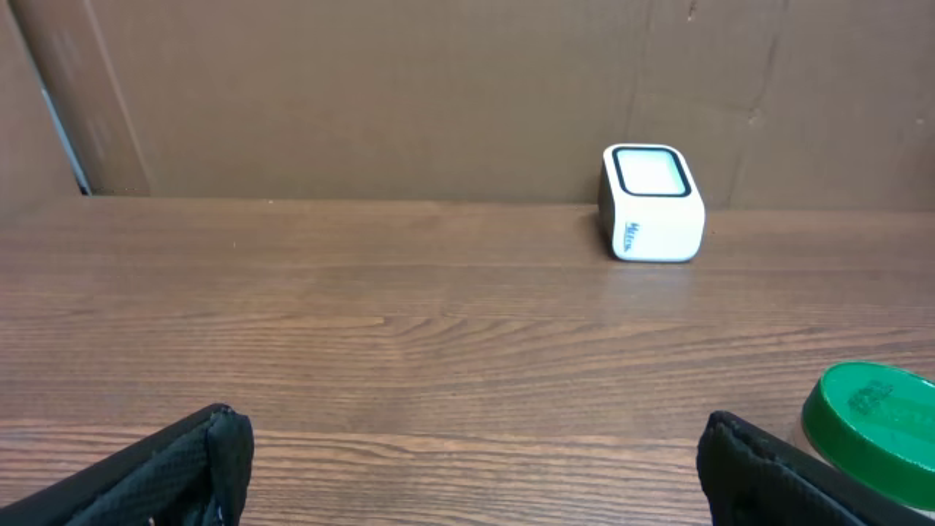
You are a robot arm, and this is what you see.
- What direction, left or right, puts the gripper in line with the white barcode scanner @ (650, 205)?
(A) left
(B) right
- (B)
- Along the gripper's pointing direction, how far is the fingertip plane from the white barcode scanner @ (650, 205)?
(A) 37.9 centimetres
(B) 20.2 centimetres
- (A)
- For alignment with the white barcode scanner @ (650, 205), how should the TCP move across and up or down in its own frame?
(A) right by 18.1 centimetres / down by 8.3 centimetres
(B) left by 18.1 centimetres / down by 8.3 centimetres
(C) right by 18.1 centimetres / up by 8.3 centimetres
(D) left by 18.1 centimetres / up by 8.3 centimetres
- (A)
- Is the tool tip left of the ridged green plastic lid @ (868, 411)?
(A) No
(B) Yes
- (B)
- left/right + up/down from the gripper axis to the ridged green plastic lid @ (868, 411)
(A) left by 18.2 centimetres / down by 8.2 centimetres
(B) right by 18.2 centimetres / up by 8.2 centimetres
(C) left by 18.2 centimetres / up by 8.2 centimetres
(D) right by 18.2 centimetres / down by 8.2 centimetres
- (D)
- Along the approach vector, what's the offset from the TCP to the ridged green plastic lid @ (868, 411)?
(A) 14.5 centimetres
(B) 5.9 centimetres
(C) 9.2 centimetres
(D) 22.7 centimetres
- (C)
